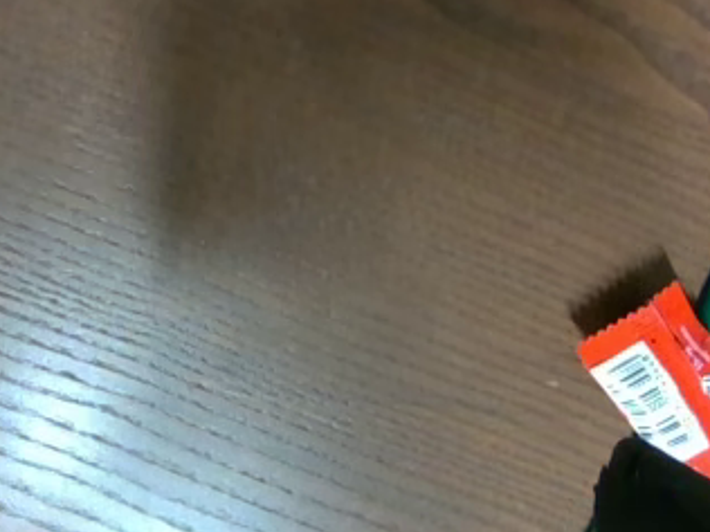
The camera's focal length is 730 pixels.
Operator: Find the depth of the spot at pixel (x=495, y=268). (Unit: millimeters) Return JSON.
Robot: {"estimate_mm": 207}
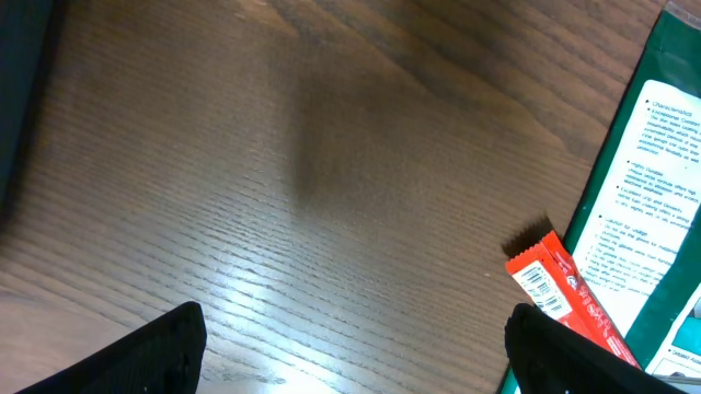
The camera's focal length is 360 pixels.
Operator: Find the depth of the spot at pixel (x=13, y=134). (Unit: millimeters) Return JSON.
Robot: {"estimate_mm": 176}
